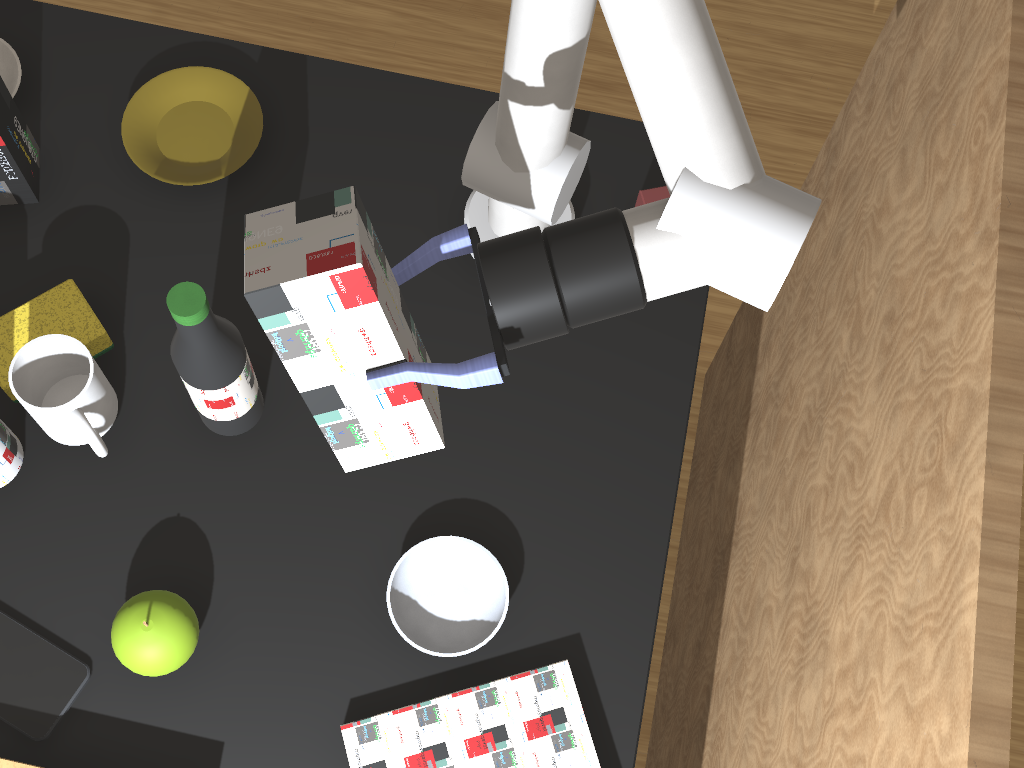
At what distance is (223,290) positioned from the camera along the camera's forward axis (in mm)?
1236

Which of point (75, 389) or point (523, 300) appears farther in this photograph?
point (75, 389)

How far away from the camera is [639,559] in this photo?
1.16 meters

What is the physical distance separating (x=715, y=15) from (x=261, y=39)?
0.77 meters

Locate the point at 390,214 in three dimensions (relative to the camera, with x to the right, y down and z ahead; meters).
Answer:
(-0.122, -0.170, 1.277)

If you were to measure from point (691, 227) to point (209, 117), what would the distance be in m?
0.66

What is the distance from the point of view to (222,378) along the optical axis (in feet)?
3.48

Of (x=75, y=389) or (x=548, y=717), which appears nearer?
(x=548, y=717)

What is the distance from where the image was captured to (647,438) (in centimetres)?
120.2

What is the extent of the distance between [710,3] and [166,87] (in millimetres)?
1170

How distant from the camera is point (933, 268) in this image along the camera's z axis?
0.84 meters

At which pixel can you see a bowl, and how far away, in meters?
(447, 596), 1.131 meters

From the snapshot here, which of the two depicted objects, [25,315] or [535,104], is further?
[25,315]

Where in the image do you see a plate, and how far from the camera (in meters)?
(192, 125), 1.298 meters

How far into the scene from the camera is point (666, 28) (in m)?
0.81

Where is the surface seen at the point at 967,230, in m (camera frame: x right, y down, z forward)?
(0.280, -0.094, 0.780)

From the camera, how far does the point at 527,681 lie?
109.0 cm

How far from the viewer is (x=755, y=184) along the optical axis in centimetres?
83.3

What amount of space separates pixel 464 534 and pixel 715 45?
51.8 centimetres
